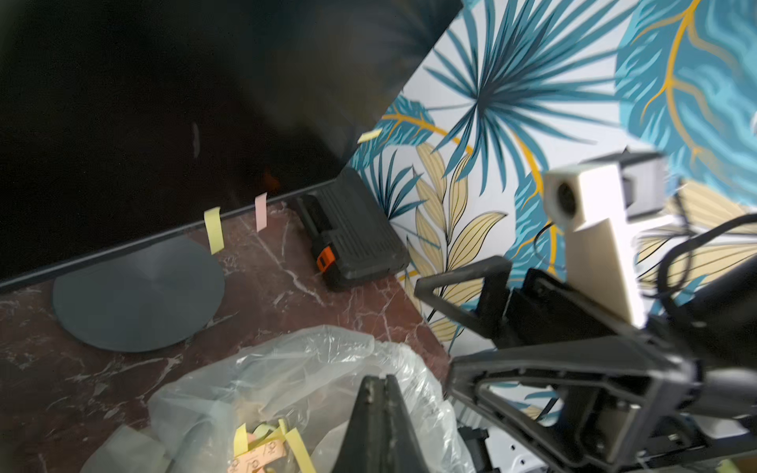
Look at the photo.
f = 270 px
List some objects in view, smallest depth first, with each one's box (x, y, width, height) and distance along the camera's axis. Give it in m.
- black monitor: [0, 0, 461, 291], 0.175 m
- clear plastic bag: [148, 326, 326, 147], 0.251 m
- yellow sticky note: [204, 207, 20, 47], 0.341 m
- pink sticky note: [255, 192, 12, 40], 0.394 m
- black plastic case: [292, 167, 118, 124], 0.652 m

